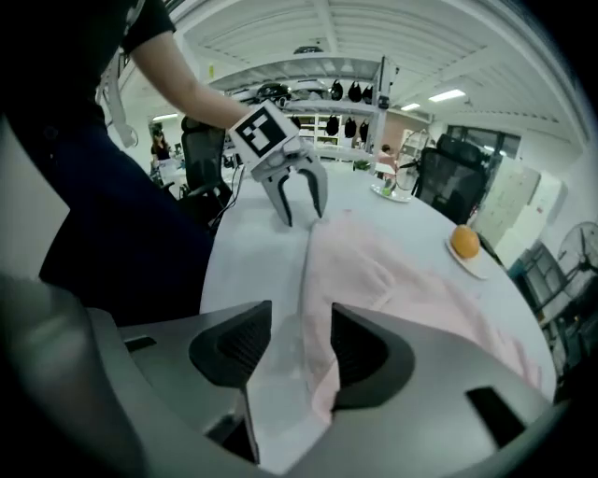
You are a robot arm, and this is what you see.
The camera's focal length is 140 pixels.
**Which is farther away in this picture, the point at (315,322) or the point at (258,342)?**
The point at (315,322).

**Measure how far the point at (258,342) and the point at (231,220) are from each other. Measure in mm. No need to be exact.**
About 294 mm.

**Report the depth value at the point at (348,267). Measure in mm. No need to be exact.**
About 215 mm.

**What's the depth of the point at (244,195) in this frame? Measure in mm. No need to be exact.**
About 422 mm.

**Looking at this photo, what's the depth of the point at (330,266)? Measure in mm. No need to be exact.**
About 217 mm.

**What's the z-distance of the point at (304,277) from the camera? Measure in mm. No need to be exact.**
About 203 mm.

